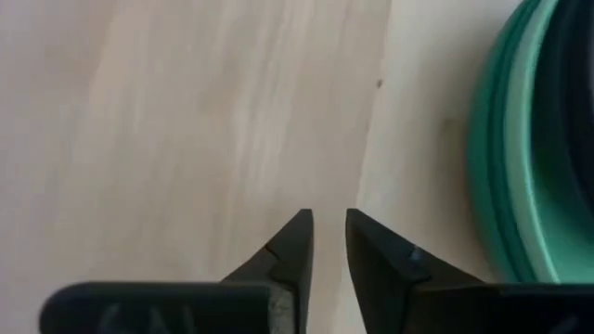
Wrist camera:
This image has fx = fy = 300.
Question: what is distance of the spot at pixel (317, 309) to the camera
Answer: 6.2in

Question: Can you tell how far the spot at pixel (95, 56) is from the camera?
Answer: 5.3in

Question: Please give distance of the spot at pixel (417, 90) from the spot at pixel (317, 309).
Answer: 5.5in

Question: If you measured from the camera, would the spot at pixel (229, 104) or the spot at pixel (417, 90) be closer?
Answer: the spot at pixel (229, 104)

Question: I want to know how far the spot at pixel (6, 160) is from the camera.
Answer: 4.9in

